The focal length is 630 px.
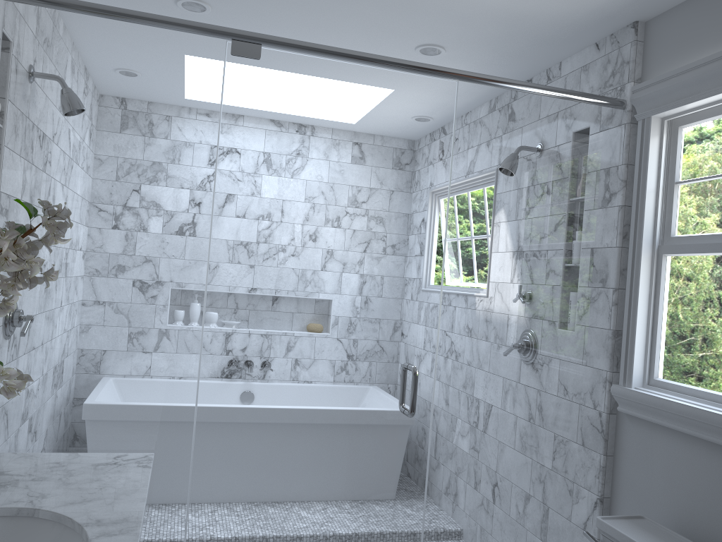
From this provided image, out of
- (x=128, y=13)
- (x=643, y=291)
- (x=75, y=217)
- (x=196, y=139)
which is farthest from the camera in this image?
(x=196, y=139)

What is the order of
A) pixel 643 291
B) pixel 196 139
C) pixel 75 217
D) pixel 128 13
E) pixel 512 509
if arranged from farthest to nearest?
pixel 196 139 → pixel 75 217 → pixel 512 509 → pixel 643 291 → pixel 128 13

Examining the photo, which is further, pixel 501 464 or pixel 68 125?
pixel 68 125

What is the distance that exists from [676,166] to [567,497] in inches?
125

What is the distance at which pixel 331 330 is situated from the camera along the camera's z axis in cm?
626

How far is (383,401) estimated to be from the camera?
5.78m

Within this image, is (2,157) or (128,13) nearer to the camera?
(128,13)

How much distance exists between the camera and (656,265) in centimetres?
234

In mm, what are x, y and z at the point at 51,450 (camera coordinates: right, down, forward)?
(-2495, 1448, 5046)

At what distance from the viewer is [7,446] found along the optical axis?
4291 millimetres

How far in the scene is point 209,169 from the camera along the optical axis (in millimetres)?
6753

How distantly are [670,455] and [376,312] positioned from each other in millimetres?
4439

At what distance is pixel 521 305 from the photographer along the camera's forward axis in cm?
554

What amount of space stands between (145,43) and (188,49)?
42 cm

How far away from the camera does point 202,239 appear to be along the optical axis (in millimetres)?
6398

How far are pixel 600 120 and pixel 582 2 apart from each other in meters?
4.25

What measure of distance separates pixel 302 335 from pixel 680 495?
438 centimetres

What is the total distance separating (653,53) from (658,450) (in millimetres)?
1477

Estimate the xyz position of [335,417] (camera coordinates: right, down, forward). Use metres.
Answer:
(-0.21, 1.21, 5.18)

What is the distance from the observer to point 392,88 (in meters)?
6.68

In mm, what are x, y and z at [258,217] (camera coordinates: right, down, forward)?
(-1085, -563, 6615)

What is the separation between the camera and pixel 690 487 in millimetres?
2057
